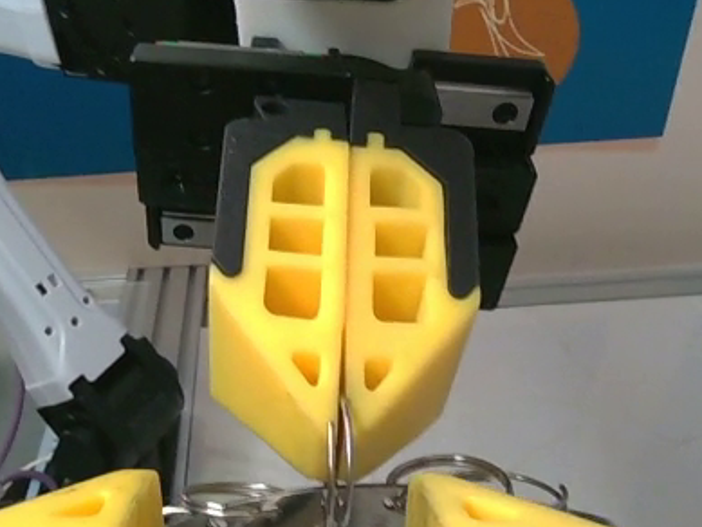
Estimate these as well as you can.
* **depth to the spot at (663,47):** 71.6 centimeters
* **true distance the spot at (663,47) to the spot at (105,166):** 56.6 centimeters
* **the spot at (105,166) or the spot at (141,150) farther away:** the spot at (105,166)
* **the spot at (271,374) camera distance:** 12.1 centimeters
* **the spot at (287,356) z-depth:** 12.1 centimeters
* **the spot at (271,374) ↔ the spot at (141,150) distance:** 7.8 centimeters
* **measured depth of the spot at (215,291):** 12.5 centimeters
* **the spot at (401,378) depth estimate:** 12.2 centimeters
